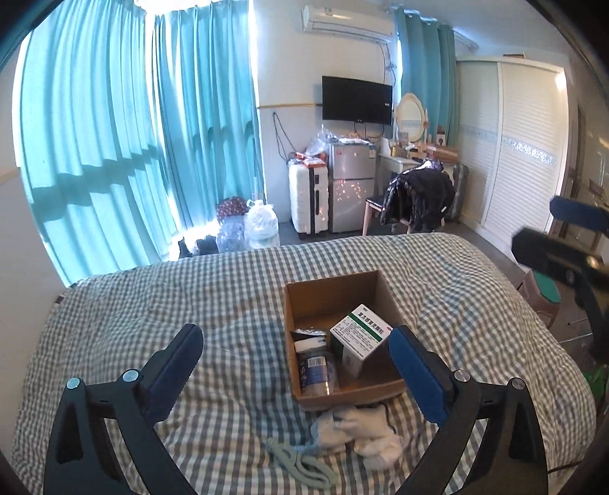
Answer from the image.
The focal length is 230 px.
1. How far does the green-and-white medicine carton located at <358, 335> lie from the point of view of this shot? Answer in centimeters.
Approximately 35 centimeters.
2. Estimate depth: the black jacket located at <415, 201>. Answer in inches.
Approximately 49 inches.
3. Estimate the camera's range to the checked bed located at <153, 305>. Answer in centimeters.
Approximately 51 centimeters.
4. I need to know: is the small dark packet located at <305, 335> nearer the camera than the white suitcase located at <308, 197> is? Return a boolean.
True
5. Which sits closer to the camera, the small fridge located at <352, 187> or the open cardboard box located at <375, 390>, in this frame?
The open cardboard box.
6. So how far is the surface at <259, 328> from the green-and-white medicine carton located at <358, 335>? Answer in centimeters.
Approximately 22 centimeters.
